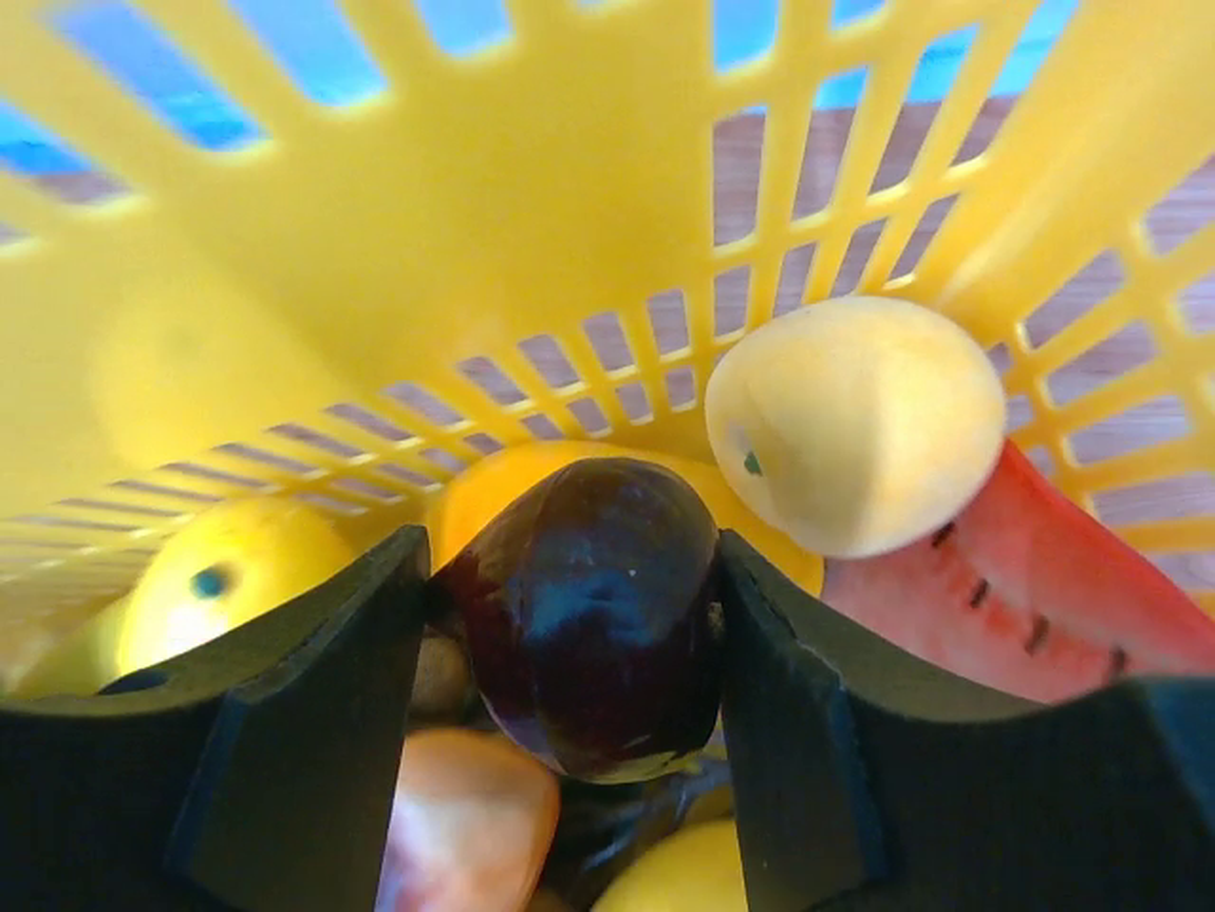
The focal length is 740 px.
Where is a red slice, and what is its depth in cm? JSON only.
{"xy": [1007, 572], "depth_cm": 15.9}
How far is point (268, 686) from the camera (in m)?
0.073
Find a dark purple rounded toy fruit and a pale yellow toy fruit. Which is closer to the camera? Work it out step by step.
Dark purple rounded toy fruit: pixel (591, 629), depth ≈ 10.9 cm
Pale yellow toy fruit: pixel (855, 428), depth ≈ 14.8 cm
Comparison: 10.9 < 14.8
Answer: dark purple rounded toy fruit
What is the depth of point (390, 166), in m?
0.096
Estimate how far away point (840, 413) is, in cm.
14.9
